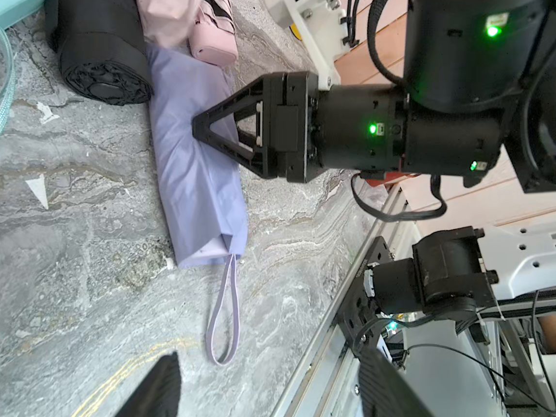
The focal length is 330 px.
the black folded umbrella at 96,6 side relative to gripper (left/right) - left
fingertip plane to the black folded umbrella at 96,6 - 18cm
